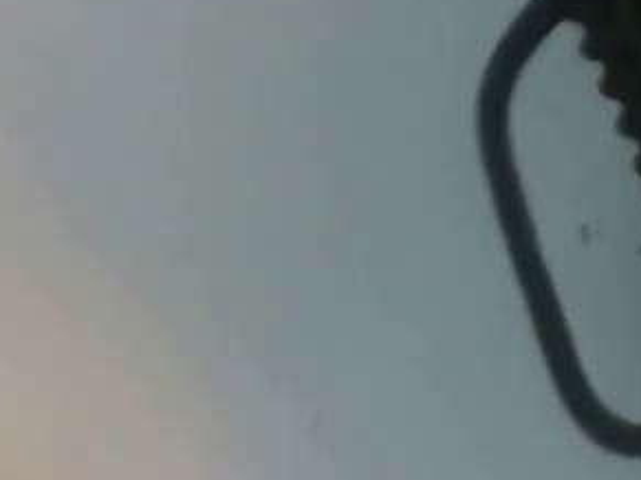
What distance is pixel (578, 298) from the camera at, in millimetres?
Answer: roughly 221 mm
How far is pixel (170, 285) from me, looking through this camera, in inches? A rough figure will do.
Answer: roughly 10 in
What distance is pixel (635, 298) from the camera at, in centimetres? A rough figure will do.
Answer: roughly 22 cm
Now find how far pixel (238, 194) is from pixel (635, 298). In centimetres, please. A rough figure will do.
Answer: roughly 7 cm
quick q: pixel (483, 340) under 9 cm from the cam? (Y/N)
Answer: N
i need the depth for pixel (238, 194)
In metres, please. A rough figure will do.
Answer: roughly 0.24 m
